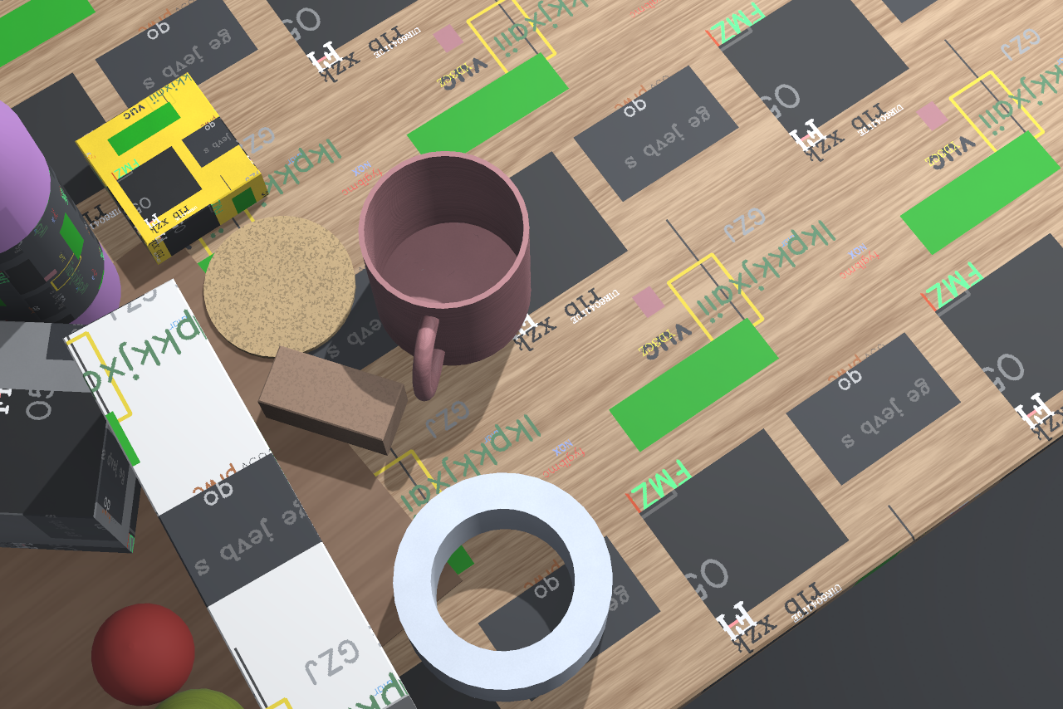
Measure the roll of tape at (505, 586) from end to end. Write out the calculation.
Physical size ≈ 12.0 cm
Endpoints: (454, 484), (556, 688)
Apparent size = sqrt((556 - 454)^2 + (688 - 484)^2) = 228 px
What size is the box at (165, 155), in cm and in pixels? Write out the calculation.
Physical size ≈ 8.8 cm
Endpoints: (133, 104), (213, 229)
Apparent size = sqrt((213 - 133)^2 + (229 - 104)^2) = 148 px
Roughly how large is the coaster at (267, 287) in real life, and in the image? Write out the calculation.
Physical size ≈ 8.9 cm
Endpoints: (204, 298), (354, 274)
Apparent size = sqrt((354 - 204)^2 + (298 - 274)^2) = 152 px
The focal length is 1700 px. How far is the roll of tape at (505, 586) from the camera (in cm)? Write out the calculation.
Depth = focal length * physical size / apparent size = 1700 * 12.0 / 228 = 89.5 cm
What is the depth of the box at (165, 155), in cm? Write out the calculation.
Depth = focal length * physical size / apparent size = 1700 * 8.8 / 148 = 101.1 cm
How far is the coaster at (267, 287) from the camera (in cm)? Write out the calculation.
Depth = focal length * physical size / apparent size = 1700 * 8.9 / 152 = 99.5 cm
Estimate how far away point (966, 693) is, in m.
1.820
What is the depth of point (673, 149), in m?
1.029
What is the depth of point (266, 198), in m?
1.021
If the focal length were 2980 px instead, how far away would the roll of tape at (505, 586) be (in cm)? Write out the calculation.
Depth = focal length * physical size / apparent size = 2980 * 12.0 / 228 = 156.8 cm
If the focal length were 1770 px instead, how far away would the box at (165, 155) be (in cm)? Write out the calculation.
Depth = focal length * physical size / apparent size = 1770 * 8.8 / 148 = 105.2 cm
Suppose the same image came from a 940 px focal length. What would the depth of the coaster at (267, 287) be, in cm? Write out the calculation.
Depth = focal length * physical size / apparent size = 940 * 8.9 / 152 = 55.0 cm
